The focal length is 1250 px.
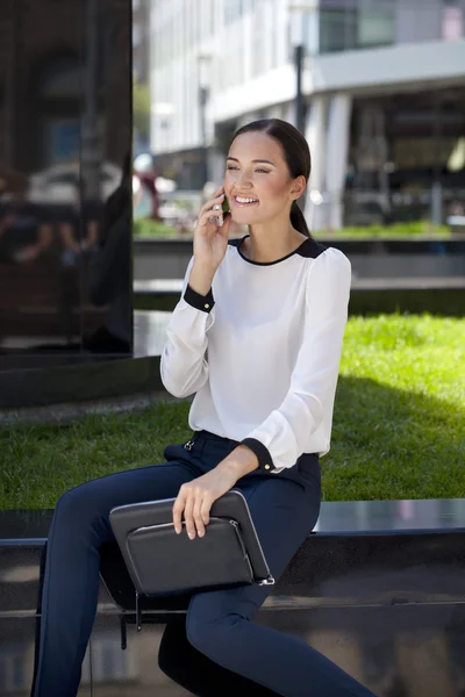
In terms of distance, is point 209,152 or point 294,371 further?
point 209,152

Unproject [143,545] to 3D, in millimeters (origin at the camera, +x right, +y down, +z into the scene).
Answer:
(-220, 488, 3104)

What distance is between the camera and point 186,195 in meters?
41.5

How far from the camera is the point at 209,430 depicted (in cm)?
347

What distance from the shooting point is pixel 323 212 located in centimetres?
2705

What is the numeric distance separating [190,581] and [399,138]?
38.6 m

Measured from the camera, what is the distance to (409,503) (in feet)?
12.9

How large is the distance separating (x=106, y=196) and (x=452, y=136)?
114ft

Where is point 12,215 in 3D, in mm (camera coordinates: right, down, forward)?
(-1212, -732, 6898)

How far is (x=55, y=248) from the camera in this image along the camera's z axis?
697 centimetres

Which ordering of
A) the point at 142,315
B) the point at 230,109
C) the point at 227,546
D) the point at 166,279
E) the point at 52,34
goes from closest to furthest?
the point at 227,546 < the point at 52,34 < the point at 142,315 < the point at 166,279 < the point at 230,109

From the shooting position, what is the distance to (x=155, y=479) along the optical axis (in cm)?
340

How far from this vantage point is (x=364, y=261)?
17.8m

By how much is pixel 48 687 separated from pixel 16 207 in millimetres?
4219

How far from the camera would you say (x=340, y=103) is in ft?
119

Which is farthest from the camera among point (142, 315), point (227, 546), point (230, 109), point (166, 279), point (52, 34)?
point (230, 109)

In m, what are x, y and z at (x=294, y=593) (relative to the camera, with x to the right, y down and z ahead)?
(0.18, 0.69, 3.56)

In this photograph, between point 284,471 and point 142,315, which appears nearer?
point 284,471

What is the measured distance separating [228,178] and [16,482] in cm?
193

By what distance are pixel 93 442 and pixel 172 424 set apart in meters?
0.54

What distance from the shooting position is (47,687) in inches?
121

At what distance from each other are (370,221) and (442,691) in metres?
23.5

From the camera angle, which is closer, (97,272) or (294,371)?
(294,371)
